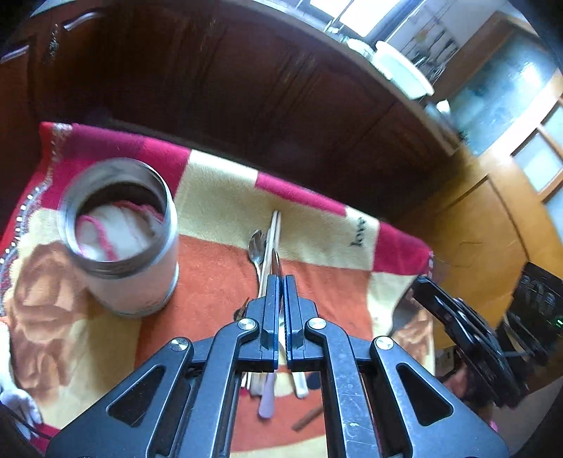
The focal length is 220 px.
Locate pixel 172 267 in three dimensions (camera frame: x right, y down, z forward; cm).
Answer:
(-8.8, 3.0, 16.5)

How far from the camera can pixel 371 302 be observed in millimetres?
355

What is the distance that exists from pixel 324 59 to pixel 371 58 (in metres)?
0.192

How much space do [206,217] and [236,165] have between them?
0.081 metres

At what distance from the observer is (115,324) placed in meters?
0.162

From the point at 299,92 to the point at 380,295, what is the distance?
2.557 ft

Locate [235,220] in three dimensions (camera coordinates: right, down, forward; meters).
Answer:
(-0.057, -0.014, 0.280)

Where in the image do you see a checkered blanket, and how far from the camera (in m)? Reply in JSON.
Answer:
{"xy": [217, 197], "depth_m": 0.267}

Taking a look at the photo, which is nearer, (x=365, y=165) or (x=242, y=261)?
(x=242, y=261)

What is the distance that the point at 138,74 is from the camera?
1.948ft

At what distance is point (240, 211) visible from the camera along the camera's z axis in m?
0.282

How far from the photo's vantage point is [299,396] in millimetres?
212

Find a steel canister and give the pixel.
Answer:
(133, 254)

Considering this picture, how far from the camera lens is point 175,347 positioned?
0.063m

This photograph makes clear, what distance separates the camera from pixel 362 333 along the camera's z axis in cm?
31.0

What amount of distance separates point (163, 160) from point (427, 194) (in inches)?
50.21

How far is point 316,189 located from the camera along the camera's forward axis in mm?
1198

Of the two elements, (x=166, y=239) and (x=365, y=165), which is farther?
(x=365, y=165)

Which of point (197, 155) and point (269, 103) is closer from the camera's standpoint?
point (197, 155)
